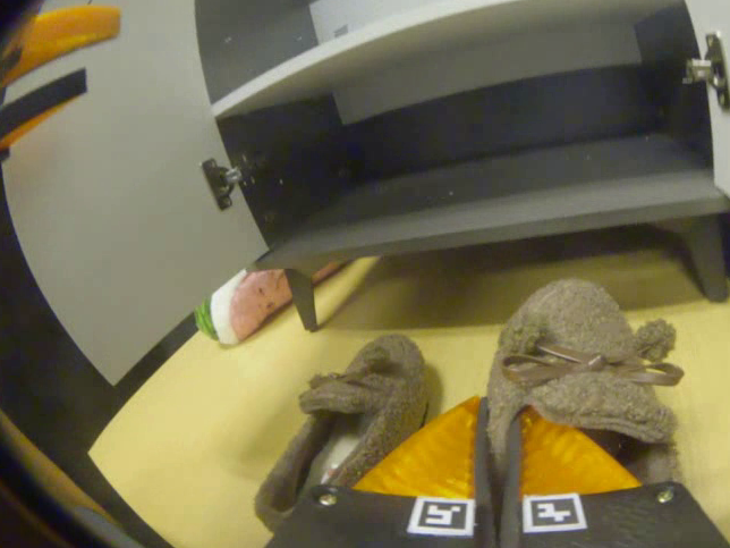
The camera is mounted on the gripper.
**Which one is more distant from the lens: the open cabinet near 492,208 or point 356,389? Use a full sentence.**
Looking at the open cabinet near 492,208 and point 356,389, the one further back is the open cabinet near 492,208.

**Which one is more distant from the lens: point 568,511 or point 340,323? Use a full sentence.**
Looking at point 568,511 and point 340,323, the one further back is point 340,323.

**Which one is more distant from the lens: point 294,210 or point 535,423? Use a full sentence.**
Looking at point 294,210 and point 535,423, the one further back is point 294,210.

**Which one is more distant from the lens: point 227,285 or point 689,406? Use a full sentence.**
Looking at point 227,285 and point 689,406, the one further back is point 227,285.

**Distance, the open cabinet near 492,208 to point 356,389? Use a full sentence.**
A straight line from the open cabinet near 492,208 to point 356,389 would be 20.4 centimetres long.

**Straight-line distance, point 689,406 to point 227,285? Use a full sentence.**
Taking depth into account, point 689,406 and point 227,285 are 53.2 centimetres apart.

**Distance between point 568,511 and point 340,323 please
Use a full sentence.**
Taking depth into account, point 568,511 and point 340,323 are 41.5 centimetres apart.

